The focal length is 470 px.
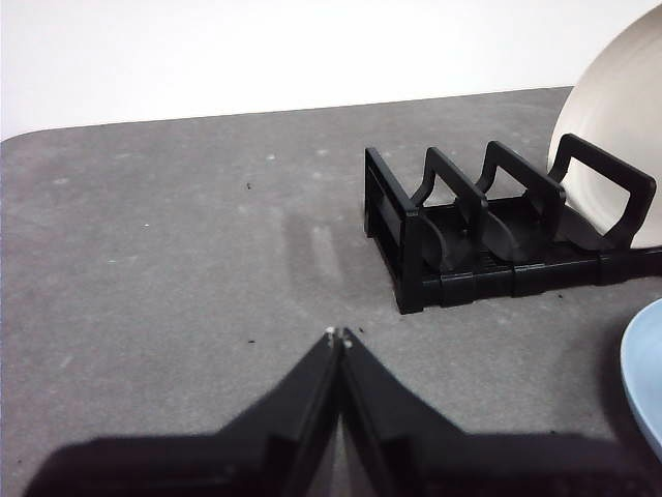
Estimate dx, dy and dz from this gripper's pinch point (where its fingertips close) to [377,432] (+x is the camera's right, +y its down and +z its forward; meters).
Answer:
(0.006, 0.004, -0.054)

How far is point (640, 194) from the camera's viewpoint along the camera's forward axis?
0.324 m

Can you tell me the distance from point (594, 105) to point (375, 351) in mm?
309

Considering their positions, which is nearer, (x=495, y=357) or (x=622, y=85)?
(x=495, y=357)

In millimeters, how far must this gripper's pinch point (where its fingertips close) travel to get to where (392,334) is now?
180

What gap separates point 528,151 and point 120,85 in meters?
0.578

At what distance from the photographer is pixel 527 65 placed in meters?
0.784

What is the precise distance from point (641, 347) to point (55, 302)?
1.270 ft

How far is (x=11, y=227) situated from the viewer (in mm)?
449

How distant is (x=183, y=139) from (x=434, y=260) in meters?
0.447

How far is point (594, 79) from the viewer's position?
42.0 cm

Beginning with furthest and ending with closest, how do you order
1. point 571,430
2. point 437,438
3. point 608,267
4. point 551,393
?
point 608,267 > point 551,393 > point 571,430 > point 437,438

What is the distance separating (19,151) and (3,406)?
484mm

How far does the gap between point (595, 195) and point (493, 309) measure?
15.6 cm

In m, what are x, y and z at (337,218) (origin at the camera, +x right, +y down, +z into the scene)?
(-0.001, -0.028, 0.444)

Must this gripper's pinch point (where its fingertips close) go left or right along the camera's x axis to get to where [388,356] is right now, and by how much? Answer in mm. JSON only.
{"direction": "right", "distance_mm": 31}

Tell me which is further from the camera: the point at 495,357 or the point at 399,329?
the point at 399,329

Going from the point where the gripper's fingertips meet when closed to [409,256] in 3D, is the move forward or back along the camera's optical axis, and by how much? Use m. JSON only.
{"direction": "forward", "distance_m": 0.169}

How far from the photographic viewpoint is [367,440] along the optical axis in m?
0.084

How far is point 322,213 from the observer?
453 mm

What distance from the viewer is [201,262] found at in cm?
38.6

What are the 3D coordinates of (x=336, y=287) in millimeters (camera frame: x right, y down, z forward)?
(-2, 29, 353)

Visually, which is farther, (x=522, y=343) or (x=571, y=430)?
(x=522, y=343)

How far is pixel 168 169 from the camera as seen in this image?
559mm

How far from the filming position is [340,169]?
544 millimetres

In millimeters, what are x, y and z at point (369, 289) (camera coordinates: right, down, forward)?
(23, 30, 349)

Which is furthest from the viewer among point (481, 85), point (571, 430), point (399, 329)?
point (481, 85)
